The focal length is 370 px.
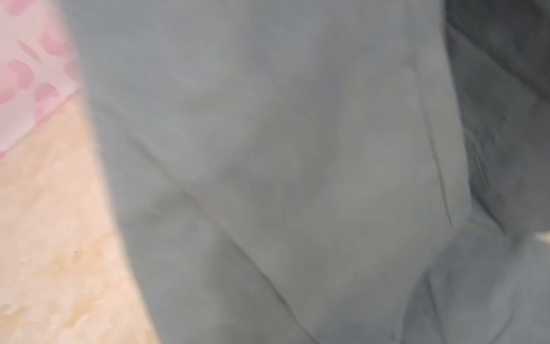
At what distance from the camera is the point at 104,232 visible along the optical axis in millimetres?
396

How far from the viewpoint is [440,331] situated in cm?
23.7

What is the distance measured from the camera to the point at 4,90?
1.752 feet

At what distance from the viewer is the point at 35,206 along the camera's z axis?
0.457 metres

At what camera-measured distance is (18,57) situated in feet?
1.719

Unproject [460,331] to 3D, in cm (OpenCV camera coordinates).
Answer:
(12.3, 9.9, 23.3)

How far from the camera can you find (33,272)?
40.2 centimetres

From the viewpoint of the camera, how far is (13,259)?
424 millimetres

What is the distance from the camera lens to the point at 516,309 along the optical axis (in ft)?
0.748

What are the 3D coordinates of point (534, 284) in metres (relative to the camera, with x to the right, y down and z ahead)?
(0.171, 0.069, 0.232)

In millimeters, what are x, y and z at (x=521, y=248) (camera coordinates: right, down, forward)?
(170, 50, 245)

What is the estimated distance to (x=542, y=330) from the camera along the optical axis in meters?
0.217
